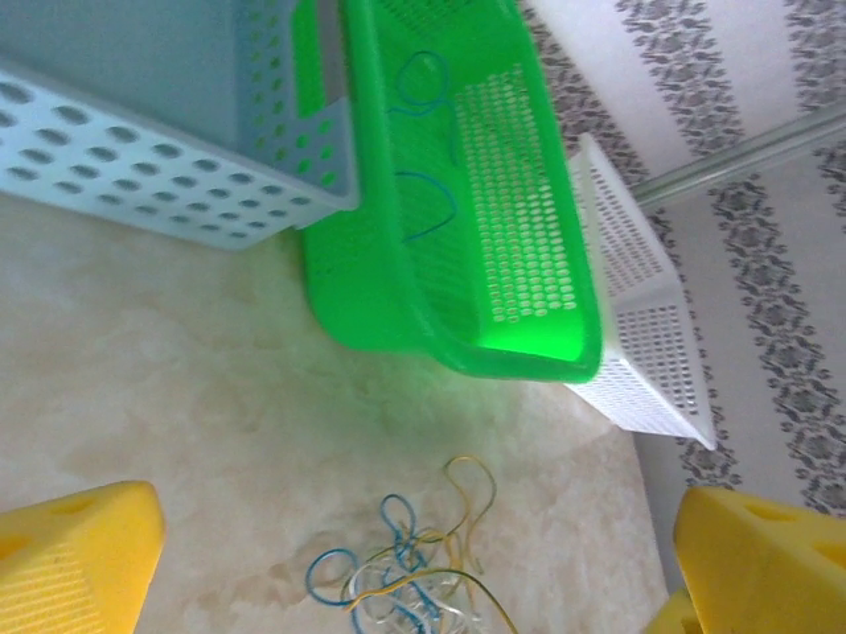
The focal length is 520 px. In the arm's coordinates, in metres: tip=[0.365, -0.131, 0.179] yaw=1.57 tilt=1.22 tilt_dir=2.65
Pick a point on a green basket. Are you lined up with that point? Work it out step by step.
Green basket: pixel (456, 264)
Where the gripper would land, going straight down: (51, 557)
Offset right in the picture: about 0.231 m
Offset up in the picture: about 0.250 m
Picture right, in the arm's axes = (cos(yaw), sin(yaw)) = (cos(1.57), sin(1.57)) = (0.001, 1.000)
Picture up, in the arm's axes = (-sin(yaw), cos(yaw)) = (-1.000, 0.001)
Move = offset right * picture right + offset up * picture up = 0.231 * (0.001, 1.000) + 0.250 * (-1.000, 0.001) = (-0.250, 0.231) m
Goal = tip + move = (0.365, -0.131) + (-0.250, 0.231) = (0.115, 0.100) m
Distance to move = sqrt((-0.250)^2 + 0.231^2) = 0.340 m
Lined up (within 0.02 m)? 0.340 >= 0.02, so no
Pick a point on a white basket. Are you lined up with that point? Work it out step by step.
White basket: pixel (187, 91)
Where the gripper would land, going straight down: (51, 557)
Offset right in the picture: about -0.014 m, ignoring height (the point only appears right of the landing spot because of the viewpoint)
Offset up in the picture: about 0.227 m
Picture right, in the arm's axes = (cos(yaw), sin(yaw)) = (cos(1.57), sin(1.57)) = (0.001, 1.000)
Picture up, in the arm's axes = (-sin(yaw), cos(yaw)) = (-1.000, 0.001)
Move = offset right * picture right + offset up * picture up = -0.014 * (0.001, 1.000) + 0.227 * (-1.000, 0.001) = (-0.227, -0.014) m
Goal = tip + move = (0.365, -0.131) + (-0.227, -0.014) = (0.138, -0.145) m
Distance to move = sqrt((-0.227)^2 + (-0.014)^2) = 0.227 m
Lined up (within 0.02 m)? 0.227 >= 0.02, so no
